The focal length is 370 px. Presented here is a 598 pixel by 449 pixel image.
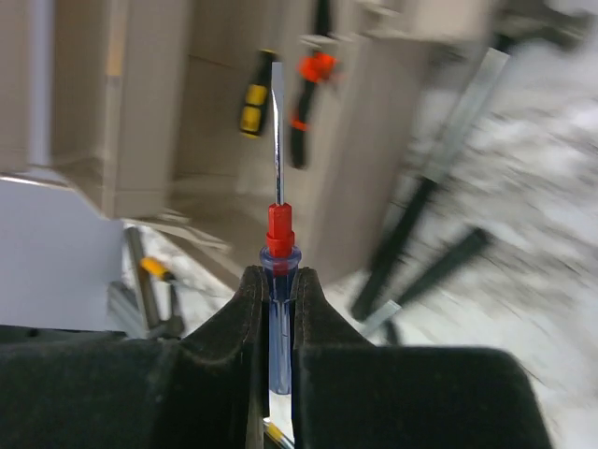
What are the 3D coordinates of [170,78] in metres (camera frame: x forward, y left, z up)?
(0.257, 0.093, 0.105)

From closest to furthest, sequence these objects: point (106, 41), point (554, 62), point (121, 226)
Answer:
point (554, 62) < point (106, 41) < point (121, 226)

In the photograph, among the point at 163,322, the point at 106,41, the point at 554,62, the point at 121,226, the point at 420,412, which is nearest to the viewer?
the point at 420,412

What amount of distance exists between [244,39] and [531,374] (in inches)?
14.30

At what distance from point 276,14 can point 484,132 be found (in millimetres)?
233

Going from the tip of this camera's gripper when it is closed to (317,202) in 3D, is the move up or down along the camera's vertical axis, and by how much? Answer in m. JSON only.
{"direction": "up", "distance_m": 0.033}

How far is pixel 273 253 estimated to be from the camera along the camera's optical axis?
0.130m

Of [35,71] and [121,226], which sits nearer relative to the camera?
[35,71]

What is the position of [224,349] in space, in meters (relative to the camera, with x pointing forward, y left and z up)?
(0.069, 0.015, -0.023)

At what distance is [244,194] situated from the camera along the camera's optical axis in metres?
0.408

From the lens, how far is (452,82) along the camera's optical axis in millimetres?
250

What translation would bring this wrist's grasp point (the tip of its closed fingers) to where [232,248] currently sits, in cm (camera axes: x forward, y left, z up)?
(15.2, 5.1, 0.2)

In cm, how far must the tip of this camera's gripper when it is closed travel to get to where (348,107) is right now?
9.7

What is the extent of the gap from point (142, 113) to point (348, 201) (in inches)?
6.01

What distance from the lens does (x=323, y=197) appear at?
0.203 m

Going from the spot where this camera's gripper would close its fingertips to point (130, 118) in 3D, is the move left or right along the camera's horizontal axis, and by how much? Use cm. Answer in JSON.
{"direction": "left", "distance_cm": 10.9}

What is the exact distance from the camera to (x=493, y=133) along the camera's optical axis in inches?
9.22

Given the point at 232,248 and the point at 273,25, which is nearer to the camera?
the point at 232,248

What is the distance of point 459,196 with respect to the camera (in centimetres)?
25.2

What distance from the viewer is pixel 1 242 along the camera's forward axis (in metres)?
0.590

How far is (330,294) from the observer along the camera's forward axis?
33.7 centimetres

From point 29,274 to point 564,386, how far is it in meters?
0.755

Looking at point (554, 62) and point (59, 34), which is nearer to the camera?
point (554, 62)

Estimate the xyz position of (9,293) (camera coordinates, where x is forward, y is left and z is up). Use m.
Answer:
(0.618, 0.497, -0.114)

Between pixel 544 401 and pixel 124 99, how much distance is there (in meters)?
0.328

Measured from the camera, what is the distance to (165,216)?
289 mm

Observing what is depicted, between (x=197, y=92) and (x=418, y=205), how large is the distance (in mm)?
222
